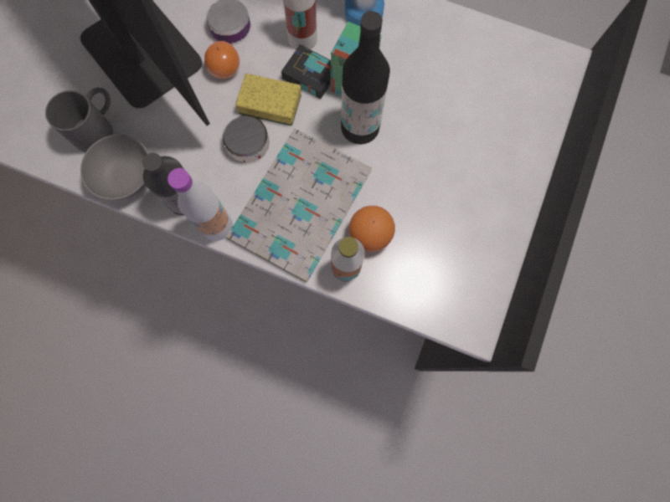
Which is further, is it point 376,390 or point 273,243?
point 376,390

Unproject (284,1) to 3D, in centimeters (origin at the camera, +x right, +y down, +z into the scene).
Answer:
(-9.1, -44.9, 88.7)

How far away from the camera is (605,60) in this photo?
884mm

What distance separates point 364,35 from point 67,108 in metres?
0.586

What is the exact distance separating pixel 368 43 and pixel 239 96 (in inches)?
13.18

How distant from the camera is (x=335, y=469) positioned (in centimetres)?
158.0

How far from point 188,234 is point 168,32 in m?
0.429

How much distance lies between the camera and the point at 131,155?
3.075 feet

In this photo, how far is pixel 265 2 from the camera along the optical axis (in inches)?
40.59

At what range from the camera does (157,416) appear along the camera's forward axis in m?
1.618

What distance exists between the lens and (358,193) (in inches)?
36.62

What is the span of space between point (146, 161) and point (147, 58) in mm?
343

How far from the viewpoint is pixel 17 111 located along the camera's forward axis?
0.971 meters

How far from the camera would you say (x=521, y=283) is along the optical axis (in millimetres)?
861

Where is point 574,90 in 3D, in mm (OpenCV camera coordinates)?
(476, -319, 983)

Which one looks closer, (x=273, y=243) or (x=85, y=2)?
(x=273, y=243)

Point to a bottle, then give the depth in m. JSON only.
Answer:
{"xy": [347, 258], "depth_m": 0.765}

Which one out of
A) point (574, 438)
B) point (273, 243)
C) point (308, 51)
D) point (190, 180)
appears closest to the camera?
point (190, 180)

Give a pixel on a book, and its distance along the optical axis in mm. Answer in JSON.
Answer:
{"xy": [300, 204], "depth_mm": 911}
